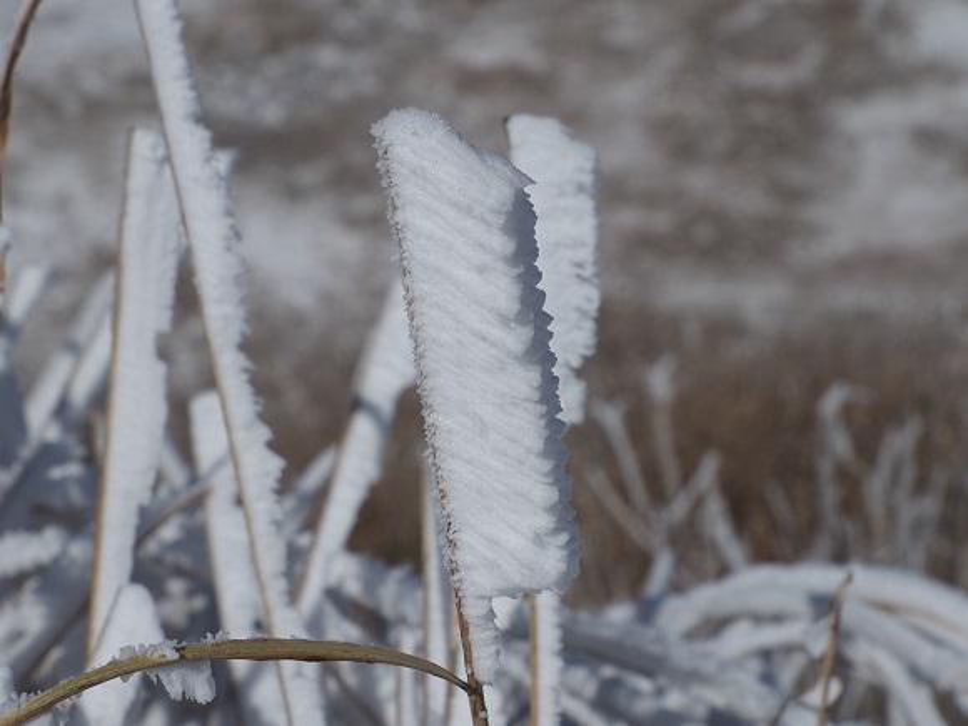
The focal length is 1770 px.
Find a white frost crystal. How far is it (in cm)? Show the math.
Location: (483, 364)
Opposite edges: (438, 119), (488, 680)
Span in pixels = √((488 − 438)² + (680 − 119)²) = 563 px
True span ≈ 13.5 cm
Distance = focal length × true span / span in pixels = 1770 × 13.5 / 563 = 42.4 cm
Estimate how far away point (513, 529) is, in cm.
43.0
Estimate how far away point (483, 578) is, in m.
0.437
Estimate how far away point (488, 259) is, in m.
0.412
